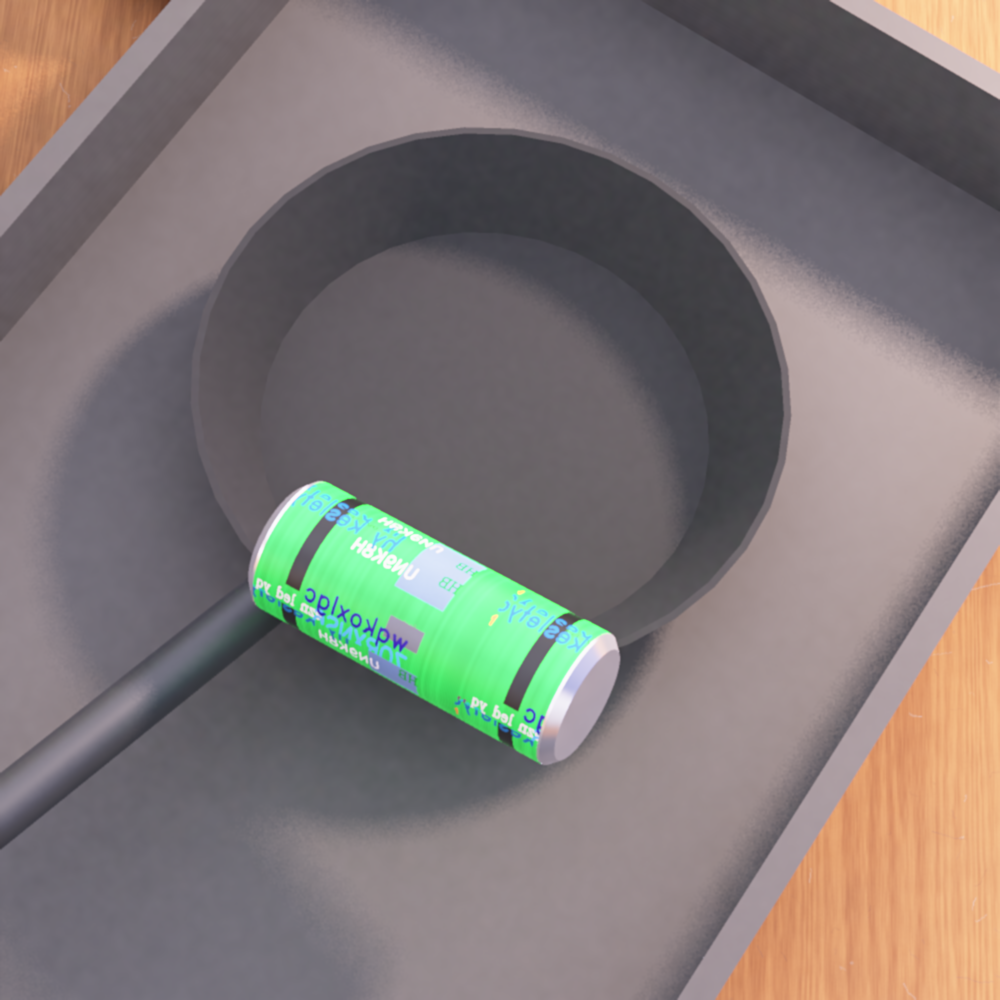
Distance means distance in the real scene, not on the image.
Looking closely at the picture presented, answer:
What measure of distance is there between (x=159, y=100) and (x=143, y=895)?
33.1 centimetres

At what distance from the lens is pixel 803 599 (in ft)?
3.487

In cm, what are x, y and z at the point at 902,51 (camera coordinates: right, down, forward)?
(16.9, -18.8, 109.3)

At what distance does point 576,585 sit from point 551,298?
5.14 inches

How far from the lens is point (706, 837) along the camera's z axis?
101.9 centimetres

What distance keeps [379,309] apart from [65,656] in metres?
0.198

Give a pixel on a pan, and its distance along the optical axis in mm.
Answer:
[472,396], 1083 mm

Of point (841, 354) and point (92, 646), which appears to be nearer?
point (92, 646)

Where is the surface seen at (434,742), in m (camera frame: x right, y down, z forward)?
(-0.026, 0.095, 1.026)

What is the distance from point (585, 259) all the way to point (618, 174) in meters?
0.044

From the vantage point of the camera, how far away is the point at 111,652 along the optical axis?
3.382ft

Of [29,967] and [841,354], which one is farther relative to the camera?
[841,354]

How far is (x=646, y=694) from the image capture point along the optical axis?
1.041 metres

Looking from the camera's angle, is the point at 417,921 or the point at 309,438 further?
the point at 309,438

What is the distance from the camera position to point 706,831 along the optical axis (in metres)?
1.020

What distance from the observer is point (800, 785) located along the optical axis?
1.031 metres

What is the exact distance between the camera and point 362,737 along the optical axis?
40.35 inches

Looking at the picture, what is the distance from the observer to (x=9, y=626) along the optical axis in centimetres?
103.2
